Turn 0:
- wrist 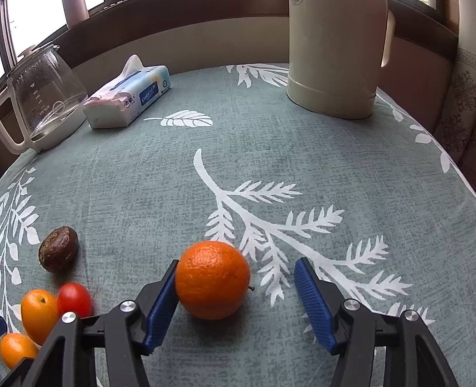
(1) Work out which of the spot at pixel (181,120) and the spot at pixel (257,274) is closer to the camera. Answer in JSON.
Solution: {"estimate": "spot at pixel (257,274)"}
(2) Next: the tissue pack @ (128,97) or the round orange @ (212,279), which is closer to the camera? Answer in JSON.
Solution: {"estimate": "round orange"}
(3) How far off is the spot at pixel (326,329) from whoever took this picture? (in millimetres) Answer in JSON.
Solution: {"estimate_mm": 63}
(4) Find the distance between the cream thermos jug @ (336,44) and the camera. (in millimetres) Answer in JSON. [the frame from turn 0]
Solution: {"estimate_mm": 175}
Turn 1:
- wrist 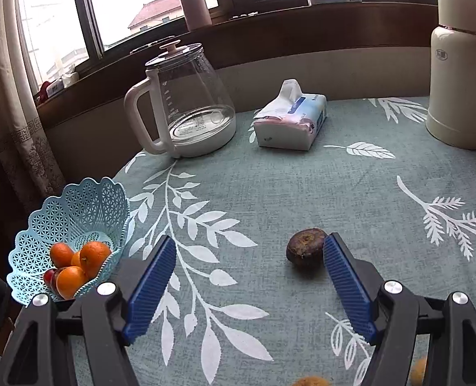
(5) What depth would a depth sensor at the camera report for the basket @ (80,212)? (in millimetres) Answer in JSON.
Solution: {"estimate_mm": 336}
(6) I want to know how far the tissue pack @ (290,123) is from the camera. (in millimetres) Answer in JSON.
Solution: {"estimate_mm": 359}
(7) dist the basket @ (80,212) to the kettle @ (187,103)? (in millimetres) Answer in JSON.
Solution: {"estimate_mm": 257}
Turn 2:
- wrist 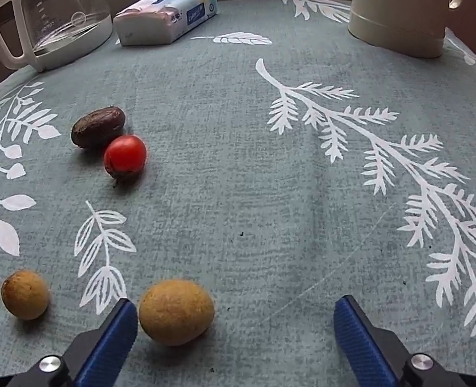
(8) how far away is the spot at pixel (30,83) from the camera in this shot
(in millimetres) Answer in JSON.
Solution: {"estimate_mm": 357}
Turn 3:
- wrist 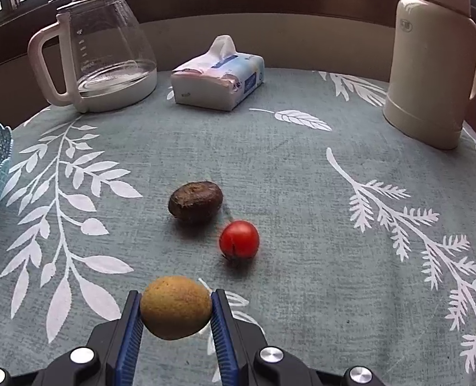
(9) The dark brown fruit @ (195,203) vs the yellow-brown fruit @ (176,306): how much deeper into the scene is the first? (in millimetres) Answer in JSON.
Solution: {"estimate_mm": 114}
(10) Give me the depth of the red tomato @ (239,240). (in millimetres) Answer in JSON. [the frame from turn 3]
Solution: {"estimate_mm": 190}
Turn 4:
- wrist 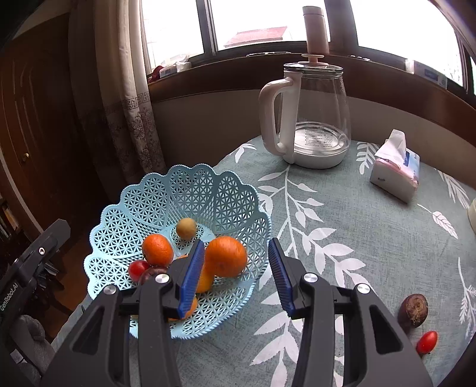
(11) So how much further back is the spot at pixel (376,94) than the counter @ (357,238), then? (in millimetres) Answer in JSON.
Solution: {"estimate_mm": 131}
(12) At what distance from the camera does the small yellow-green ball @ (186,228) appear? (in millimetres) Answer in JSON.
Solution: {"estimate_mm": 214}
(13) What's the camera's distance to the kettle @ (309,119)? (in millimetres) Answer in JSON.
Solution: {"estimate_mm": 280}
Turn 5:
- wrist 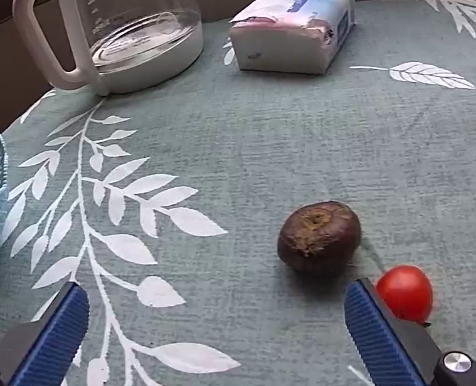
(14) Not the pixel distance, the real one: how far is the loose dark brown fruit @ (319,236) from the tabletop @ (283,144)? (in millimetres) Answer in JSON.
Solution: {"estimate_mm": 100}
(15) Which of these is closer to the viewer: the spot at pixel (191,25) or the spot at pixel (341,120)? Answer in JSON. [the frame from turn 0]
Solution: {"estimate": "spot at pixel (341,120)"}
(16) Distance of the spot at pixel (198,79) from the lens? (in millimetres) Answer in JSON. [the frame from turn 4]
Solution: {"estimate_mm": 581}
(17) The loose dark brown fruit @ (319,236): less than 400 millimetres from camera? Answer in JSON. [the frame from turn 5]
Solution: {"estimate": true}
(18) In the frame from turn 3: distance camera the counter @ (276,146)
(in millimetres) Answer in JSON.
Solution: {"estimate_mm": 303}
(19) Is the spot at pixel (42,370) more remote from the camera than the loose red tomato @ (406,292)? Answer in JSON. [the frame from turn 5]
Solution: {"estimate": false}
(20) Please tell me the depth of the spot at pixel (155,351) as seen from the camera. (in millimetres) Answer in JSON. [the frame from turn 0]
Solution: {"estimate_mm": 90}
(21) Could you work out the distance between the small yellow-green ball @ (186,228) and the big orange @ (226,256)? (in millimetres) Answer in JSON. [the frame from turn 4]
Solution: {"estimate_mm": 81}
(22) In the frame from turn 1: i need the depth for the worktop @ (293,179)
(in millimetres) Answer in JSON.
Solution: {"estimate_mm": 318}
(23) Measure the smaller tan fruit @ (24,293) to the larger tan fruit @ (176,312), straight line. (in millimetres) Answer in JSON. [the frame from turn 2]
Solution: {"estimate_mm": 82}
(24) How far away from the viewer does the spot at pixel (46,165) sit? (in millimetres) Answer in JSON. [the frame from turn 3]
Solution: {"estimate_mm": 301}
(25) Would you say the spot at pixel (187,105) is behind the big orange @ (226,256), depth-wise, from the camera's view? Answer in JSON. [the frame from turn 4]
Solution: {"estimate": true}
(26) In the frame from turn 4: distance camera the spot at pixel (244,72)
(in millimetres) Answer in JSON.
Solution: {"estimate_mm": 485}
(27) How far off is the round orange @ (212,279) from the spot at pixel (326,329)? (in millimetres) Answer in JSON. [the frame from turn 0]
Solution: {"estimate_mm": 51}
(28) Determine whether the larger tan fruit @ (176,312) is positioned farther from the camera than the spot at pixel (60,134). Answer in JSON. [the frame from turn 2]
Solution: {"estimate": false}
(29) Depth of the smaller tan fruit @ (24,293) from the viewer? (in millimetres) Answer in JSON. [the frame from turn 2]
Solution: {"estimate_mm": 114}
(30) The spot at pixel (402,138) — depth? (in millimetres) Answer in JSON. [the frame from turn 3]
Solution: {"estimate_mm": 329}
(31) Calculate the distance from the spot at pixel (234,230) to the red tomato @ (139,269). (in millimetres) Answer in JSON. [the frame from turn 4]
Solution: {"estimate_mm": 120}
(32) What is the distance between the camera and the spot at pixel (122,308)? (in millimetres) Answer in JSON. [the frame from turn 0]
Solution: {"estimate_mm": 66}
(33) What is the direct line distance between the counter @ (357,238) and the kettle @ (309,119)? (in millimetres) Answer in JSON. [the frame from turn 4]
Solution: {"estimate_mm": 209}
